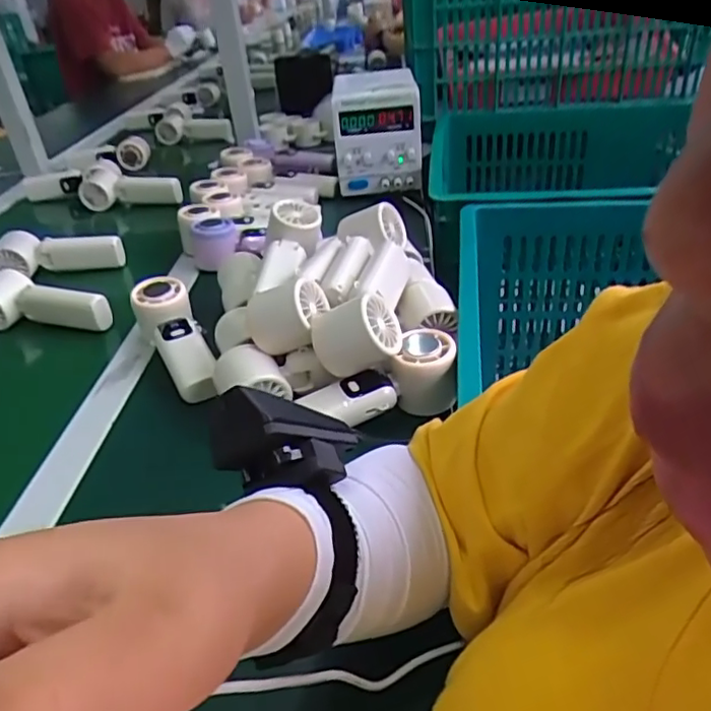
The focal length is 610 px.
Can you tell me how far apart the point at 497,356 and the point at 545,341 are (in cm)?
6.8

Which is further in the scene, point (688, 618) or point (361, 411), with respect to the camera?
point (361, 411)

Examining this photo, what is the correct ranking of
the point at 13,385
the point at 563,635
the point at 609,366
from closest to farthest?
the point at 563,635, the point at 609,366, the point at 13,385

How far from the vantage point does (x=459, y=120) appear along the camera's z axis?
109.0 centimetres

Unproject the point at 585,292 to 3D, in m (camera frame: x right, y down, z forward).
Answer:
(0.298, -0.082, 0.784)

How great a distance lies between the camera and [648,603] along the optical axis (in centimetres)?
19.6

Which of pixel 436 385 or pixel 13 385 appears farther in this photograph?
pixel 13 385

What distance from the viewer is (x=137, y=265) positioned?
1.145 meters

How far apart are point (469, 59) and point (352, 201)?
0.367 metres

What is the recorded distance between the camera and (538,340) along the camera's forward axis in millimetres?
831

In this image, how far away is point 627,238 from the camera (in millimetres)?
733

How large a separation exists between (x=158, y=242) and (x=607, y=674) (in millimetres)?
1023

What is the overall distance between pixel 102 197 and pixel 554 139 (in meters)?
0.789

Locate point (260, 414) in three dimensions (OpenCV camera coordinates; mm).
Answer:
(-37, 23, 233)

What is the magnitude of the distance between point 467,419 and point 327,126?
3.250ft

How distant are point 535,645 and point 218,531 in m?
0.133

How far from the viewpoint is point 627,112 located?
105.5 cm

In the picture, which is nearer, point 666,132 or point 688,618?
point 688,618

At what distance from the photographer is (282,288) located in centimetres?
50.2

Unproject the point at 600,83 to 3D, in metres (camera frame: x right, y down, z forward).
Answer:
(0.429, -0.475, 1.059)

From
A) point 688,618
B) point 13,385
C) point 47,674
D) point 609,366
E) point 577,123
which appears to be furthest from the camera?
point 577,123

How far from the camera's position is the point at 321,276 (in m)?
0.539

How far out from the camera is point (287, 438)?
240mm
